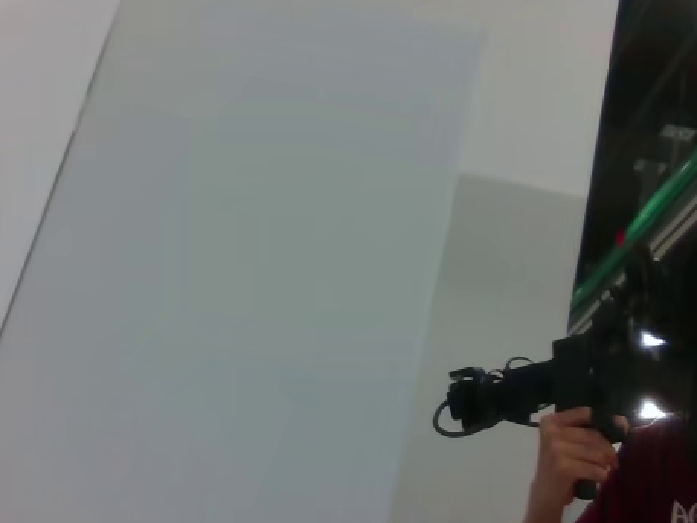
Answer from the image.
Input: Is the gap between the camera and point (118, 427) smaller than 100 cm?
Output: Yes.
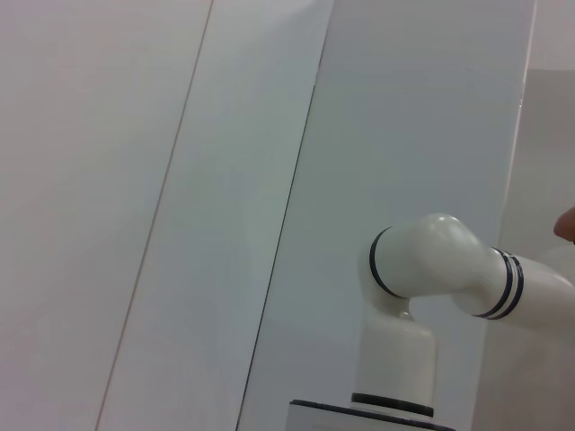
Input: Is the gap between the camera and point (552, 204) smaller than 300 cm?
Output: Yes.
